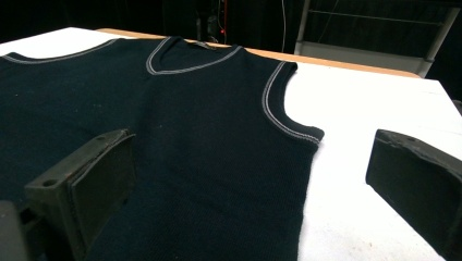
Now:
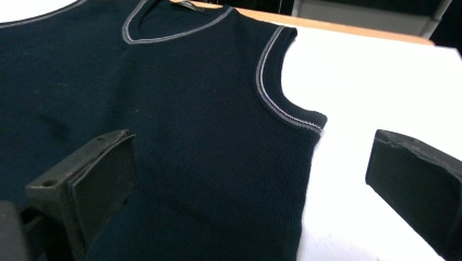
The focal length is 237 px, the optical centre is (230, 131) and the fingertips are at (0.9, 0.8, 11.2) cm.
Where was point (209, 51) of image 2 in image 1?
[221, 80]
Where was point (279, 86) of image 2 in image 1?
[282, 108]
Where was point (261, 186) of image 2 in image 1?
[268, 183]
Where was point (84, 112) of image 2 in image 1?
[116, 126]
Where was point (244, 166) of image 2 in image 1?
[253, 169]
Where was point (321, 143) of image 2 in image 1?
[320, 152]
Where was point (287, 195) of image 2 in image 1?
[290, 190]
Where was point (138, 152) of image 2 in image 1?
[163, 156]
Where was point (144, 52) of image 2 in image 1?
[165, 81]
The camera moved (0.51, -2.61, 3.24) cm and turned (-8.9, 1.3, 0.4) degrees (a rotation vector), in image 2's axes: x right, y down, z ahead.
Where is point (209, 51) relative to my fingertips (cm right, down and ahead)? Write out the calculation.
Match in image 1: (221, 80)
Lens distortion: small
With the camera's turn undone = (221, 80) rotated by (8.9, -1.3, -0.4) degrees = (215, 40)
Shift in y = 40 - 51 = -11 px
Pixels from centre = 40 - 131 = -91 px
Depth = (focal length * move down - pixels from centre * move ahead) / shift = (237 * (-2.61) - (-91) * 3.24) / (-11) = (-618.57 - (-294.84)) / (-11) = -323.73 / (-11) = 29.4 cm
Right of the camera = (x - centre x) * depth / focal length = (209 - 230) * 29.4 / 237 = -2.6 cm
Down from the camera = (y - centre y) * depth / focal length = (51 - 131) * 29.4 / 237 = -9.9 cm
From the fingertips = (right, down, depth) - fingertips = (-2.6, -9.9, 29.4) - (0.9, 0.8, 11.2) = (-3.5, -10.7, 18.2) cm
Between the fingers? no
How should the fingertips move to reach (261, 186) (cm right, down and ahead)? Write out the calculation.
Match in image 1: (268, 183)
Lens distortion: small
With the camera's turn undone = (268, 183) rotated by (8.9, -1.3, -0.4) degrees = (262, 145)
Shift in y = 145 - 186 = -41 px
Pixels from centre = 145 - 131 = 14 px
Depth = (focal length * move down - pixels from centre * move ahead) / shift = (237 * (-2.61) - 14 * 3.24) / (-41) = (-618.57 - 45.36) / (-41) = -663.93 / (-41) = 16.2 cm
Right of the camera = (x - centre x) * depth / focal length = (261 - 230) * 16.2 / 237 = 2.1 cm
Down from the camera = (y - centre y) * depth / focal length = (186 - 131) * 16.2 / 237 = 3.8 cm
From the fingertips = (right, down, depth) - fingertips = (2.1, 3.8, 16.2) - (0.9, 0.8, 11.2) = (1.2, 3.0, 5.0) cm
Between the fingers? no
